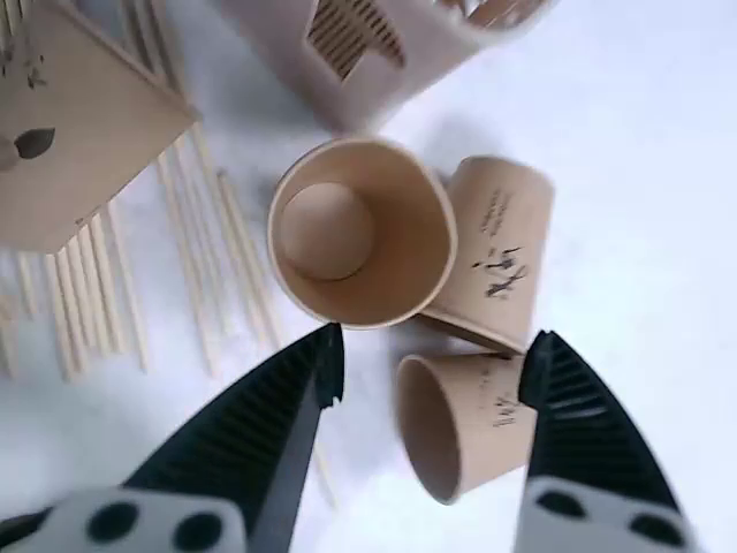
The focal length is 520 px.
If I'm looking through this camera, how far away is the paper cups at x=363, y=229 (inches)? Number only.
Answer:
11.4
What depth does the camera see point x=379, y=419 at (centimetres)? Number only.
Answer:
30.4
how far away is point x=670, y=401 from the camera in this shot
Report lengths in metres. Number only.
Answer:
0.353
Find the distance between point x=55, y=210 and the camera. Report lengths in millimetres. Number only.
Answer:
239
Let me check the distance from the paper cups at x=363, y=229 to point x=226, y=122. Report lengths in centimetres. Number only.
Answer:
9.1
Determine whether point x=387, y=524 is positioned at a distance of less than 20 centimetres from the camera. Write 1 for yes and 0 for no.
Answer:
0
